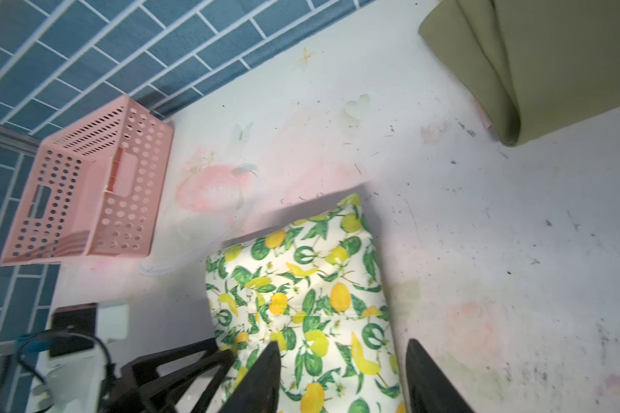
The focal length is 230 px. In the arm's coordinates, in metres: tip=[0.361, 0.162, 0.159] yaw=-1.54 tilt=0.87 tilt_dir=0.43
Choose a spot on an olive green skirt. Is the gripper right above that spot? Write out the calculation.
Olive green skirt: at (563, 61)
Spot straight below the gripper: (402, 321)
Error right in the picture ~ 0.140 m
Error up in the picture ~ 0.172 m
Picture right, in the arm's axes = (cos(yaw), sin(yaw)) = (cos(-1.54), sin(-1.54)) = (0.031, -1.000)
Picture up, in the arm's axes = (-sin(yaw), cos(yaw)) = (1.000, 0.031)
Move = error right * picture right + error up * picture up = 0.140 * (0.031, -1.000) + 0.172 * (1.000, 0.031) = (0.176, -0.135) m
Target = tip + move = (0.361, 0.162) + (0.176, -0.135) = (0.537, 0.027) m
Distance to move = sqrt(0.176**2 + (-0.135)**2) = 0.222 m
Lined up (within 0.02 m)? 0.222 >= 0.02, so no
